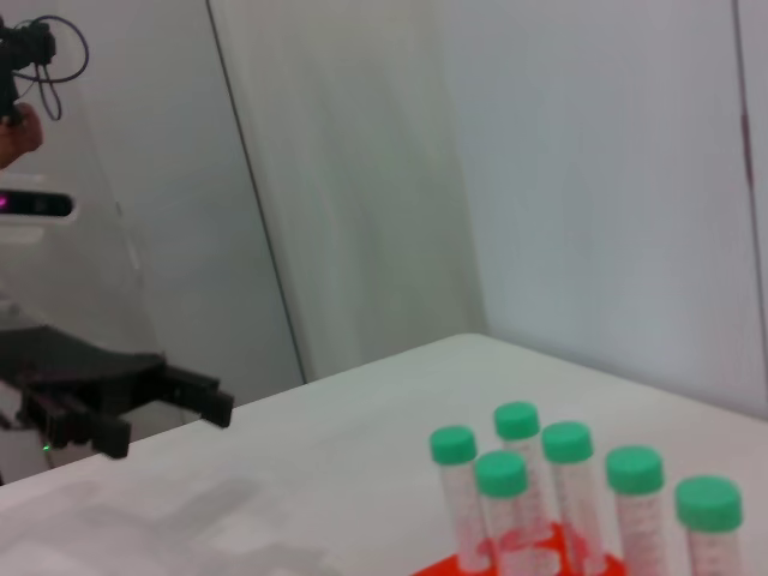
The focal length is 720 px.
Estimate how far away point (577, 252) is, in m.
0.72
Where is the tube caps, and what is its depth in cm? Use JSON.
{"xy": [563, 443], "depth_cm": 31.0}
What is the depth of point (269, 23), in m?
1.54
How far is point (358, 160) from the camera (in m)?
1.33
